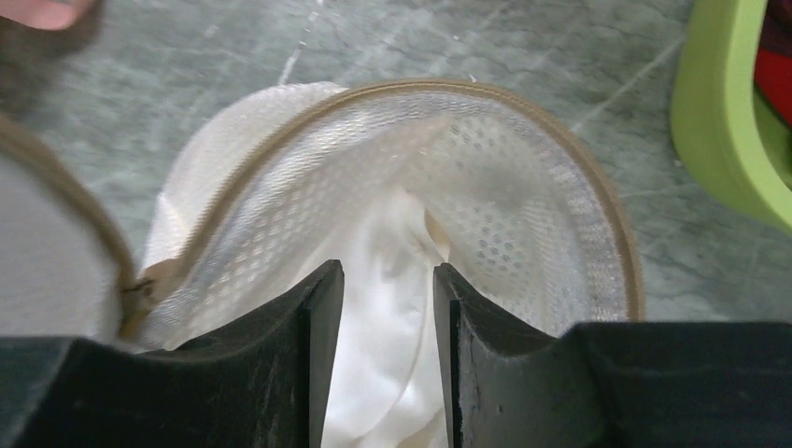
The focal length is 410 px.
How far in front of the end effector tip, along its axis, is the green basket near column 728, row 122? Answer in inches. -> 1.2
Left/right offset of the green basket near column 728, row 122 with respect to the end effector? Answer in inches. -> right by 4.5
